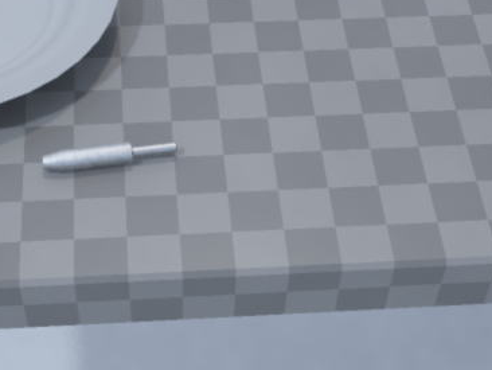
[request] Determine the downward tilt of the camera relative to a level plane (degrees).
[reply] 49
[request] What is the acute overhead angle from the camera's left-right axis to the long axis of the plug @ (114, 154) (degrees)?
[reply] 11
